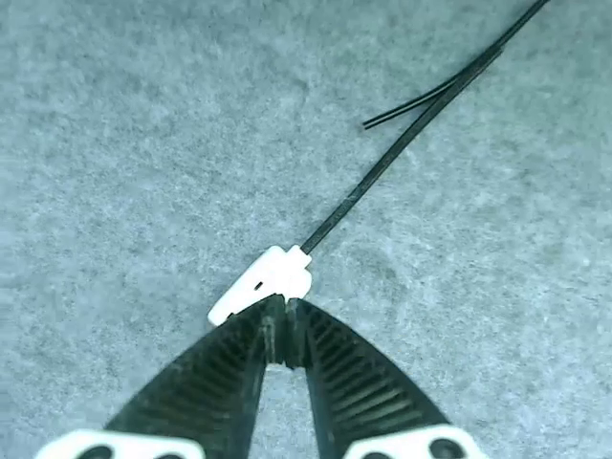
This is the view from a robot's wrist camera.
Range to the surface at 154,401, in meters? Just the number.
0.086
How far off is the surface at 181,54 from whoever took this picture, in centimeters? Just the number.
20.3
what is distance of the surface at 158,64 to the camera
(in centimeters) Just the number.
20.4
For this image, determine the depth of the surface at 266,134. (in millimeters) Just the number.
210
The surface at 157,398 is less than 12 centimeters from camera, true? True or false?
True.
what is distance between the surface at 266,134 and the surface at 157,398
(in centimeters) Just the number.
14.8
